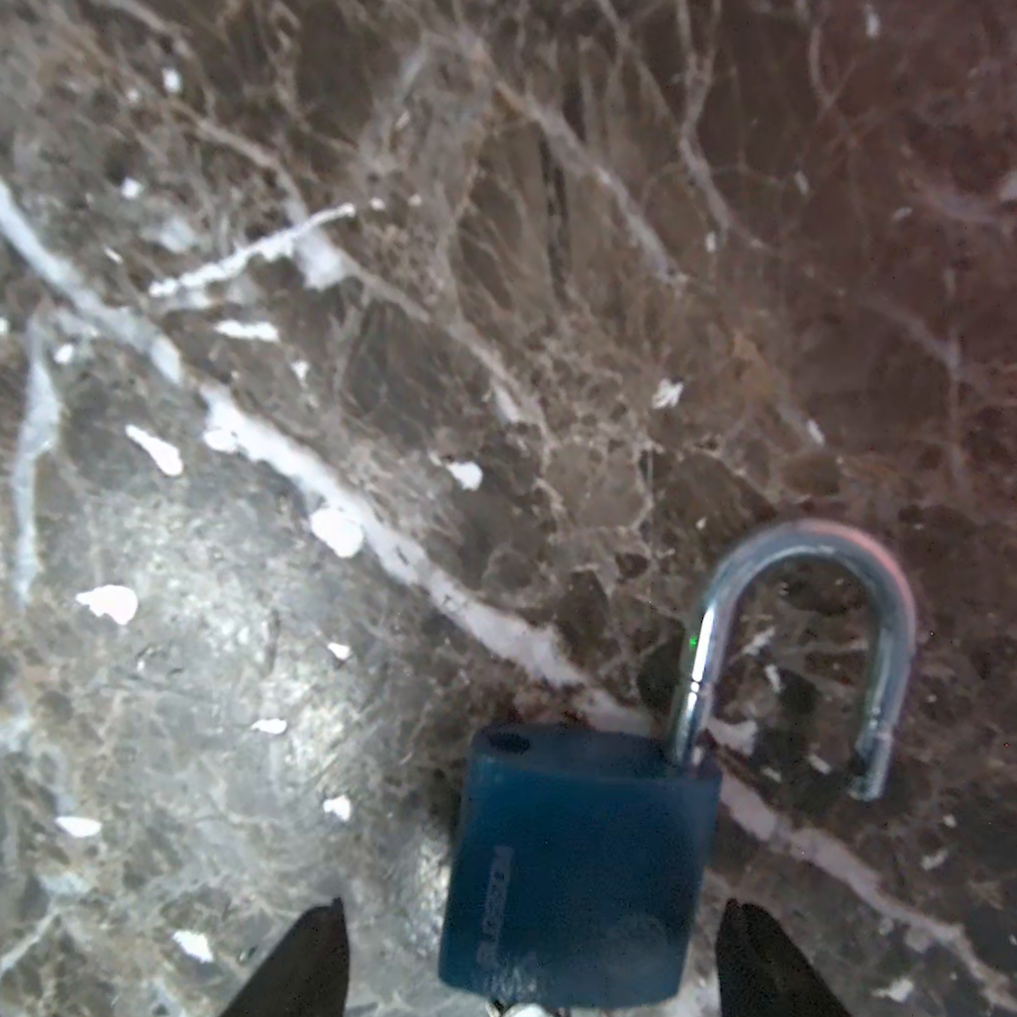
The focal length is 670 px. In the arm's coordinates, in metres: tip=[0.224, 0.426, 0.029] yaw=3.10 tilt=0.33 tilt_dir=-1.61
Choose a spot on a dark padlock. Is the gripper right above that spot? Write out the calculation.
Dark padlock: pixel (584, 827)
Where the gripper would land: (520, 943)
Offset right in the picture ≈ 0.008 m
Offset up in the picture ≈ 0.016 m
Picture right, in the arm's axes = (cos(yaw), sin(yaw)) = (cos(3.10), sin(3.10)) = (-0.999, 0.042)
Picture up, in the arm's axes = (-sin(yaw), cos(yaw)) = (-0.042, -0.999)
Move = offset right × picture right + offset up × picture up = 0.008 × (-0.999, 0.042) + 0.016 × (-0.042, -0.999) = (-0.009, -0.016) m
New position = tip + move = (0.224, 0.426) + (-0.009, -0.016) = (0.215, 0.410) m
Length of the move = √((-0.009)² + (-0.016)²) = 0.018 m
Lined up (within 0.02 m)? 0.018 < 0.02, so yes
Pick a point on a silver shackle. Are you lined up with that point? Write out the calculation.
Silver shackle: pixel (809, 538)
Where the gripper would land: (520, 943)
Offset right in the picture ≈ 0.043 m
Offset up in the picture ≈ 0.053 m
Picture right, in the arm's axes = (cos(yaw), sin(yaw)) = (cos(3.10), sin(3.10)) = (-0.999, 0.042)
Picture up, in the arm's axes = (-sin(yaw), cos(yaw)) = (-0.042, -0.999)
Move = offset right × picture right + offset up × picture up = 0.043 × (-0.999, 0.042) + 0.053 × (-0.042, -0.999) = (-0.045, -0.051) m
New position = tip + move = (0.224, 0.426) + (-0.045, -0.051) = (0.179, 0.375) m
Length of the move = √((-0.045)² + (-0.051)²) = 0.068 m
Lined up (within 0.02 m)? 0.068 ≥ 0.02, so no
